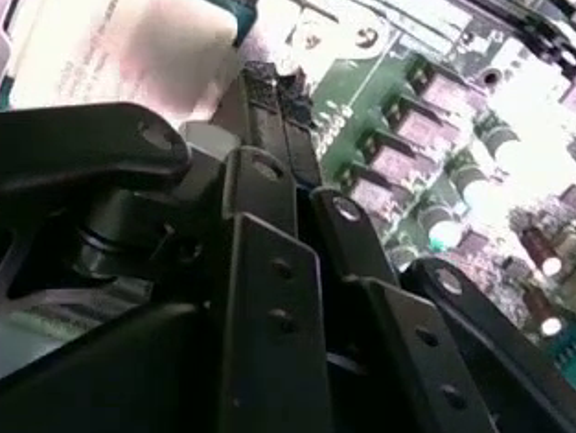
How much distance separates the camera from the spot at [107, 229]?
Options: 10 centimeters | 22 centimeters
10 centimeters
What depth does the camera see the spot at [172, 13] at?
Options: 15 centimeters | 8 centimeters
15 centimeters
Give me the depth of the spot at [214, 78].
Options: 8 centimeters | 16 centimeters
16 centimeters
Estimate the true distance between the spot at [308, 23] and the spot at [107, 229].
Options: 7 centimeters | 31 centimeters | 15 centimeters | 65 centimeters
7 centimeters
in the picture how much farther away the spot at [308, 23] is than the spot at [164, 164]
Options: 9 centimeters | 5 centimeters
5 centimeters
How far does the spot at [299, 21] lie from the point of view of this shot?
Options: 4 centimeters | 30 centimeters | 8 centimeters | 15 centimeters
15 centimeters
